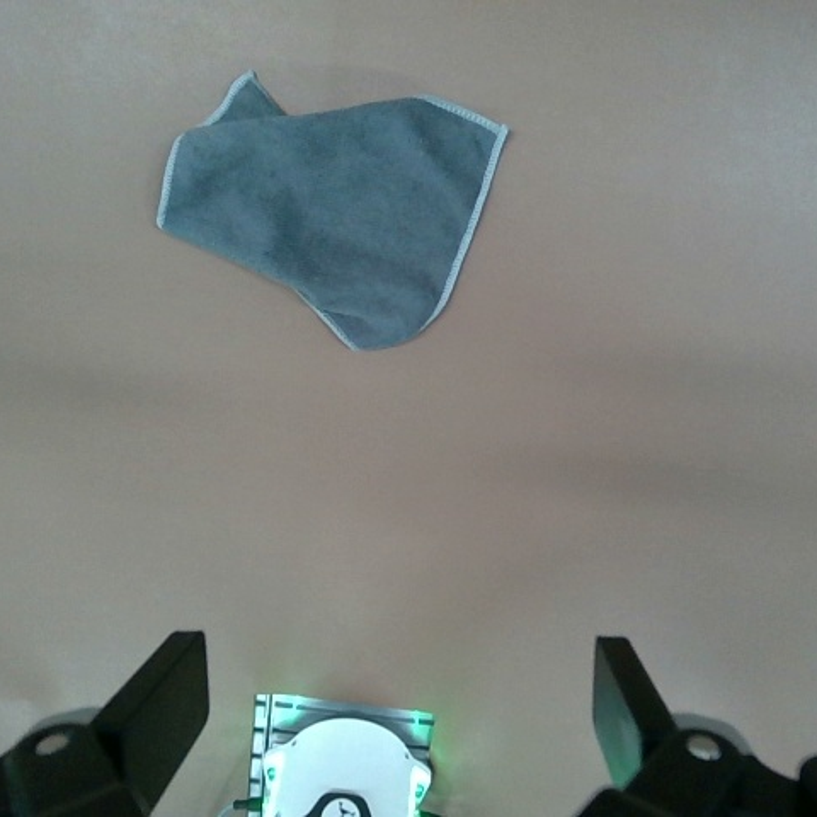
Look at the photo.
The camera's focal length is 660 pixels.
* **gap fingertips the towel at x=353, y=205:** 438 mm
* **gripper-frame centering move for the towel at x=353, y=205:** 64 mm left; 182 mm up
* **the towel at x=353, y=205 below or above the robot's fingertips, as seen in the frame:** above
